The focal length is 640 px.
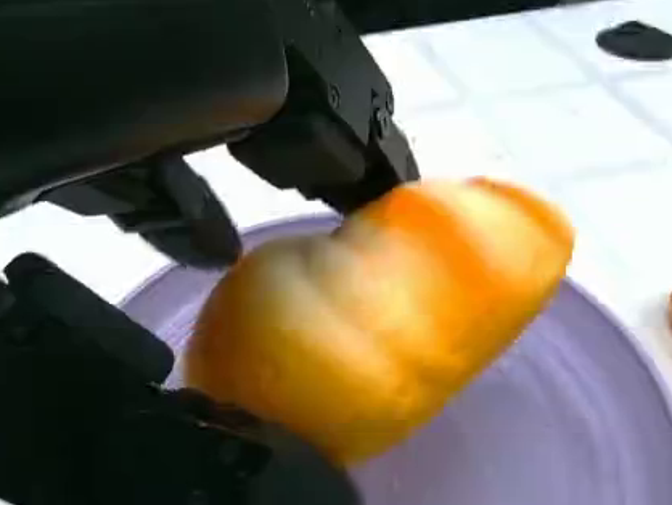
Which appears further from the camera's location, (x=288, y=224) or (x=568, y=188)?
(x=568, y=188)

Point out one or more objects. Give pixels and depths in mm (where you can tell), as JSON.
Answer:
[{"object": "dark round disc", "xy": [642, 41], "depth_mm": 458}, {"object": "white table", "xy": [531, 118], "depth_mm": 387}, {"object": "orange-and-cream bread", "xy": [386, 311]}]

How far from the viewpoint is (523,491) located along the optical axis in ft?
0.644

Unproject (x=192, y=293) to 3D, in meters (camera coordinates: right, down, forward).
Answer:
(-0.058, 0.017, 0.251)

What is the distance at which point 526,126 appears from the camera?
14.97 inches

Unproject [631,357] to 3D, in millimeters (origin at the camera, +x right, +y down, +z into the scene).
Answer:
(98, 35, 214)

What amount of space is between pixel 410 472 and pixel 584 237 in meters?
0.156

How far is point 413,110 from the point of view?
0.398 metres

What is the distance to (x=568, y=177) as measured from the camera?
13.38 inches

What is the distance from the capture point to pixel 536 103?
40.0 cm

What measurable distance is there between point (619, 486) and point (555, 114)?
255mm

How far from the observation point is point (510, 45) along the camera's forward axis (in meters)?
0.465

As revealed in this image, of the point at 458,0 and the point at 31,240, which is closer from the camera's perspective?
the point at 31,240

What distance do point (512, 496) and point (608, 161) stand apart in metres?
0.218

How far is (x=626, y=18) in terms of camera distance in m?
0.492

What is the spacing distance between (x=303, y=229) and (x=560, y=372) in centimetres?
11.4

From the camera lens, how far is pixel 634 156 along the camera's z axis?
1.157 feet

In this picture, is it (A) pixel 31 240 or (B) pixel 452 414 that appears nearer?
(B) pixel 452 414
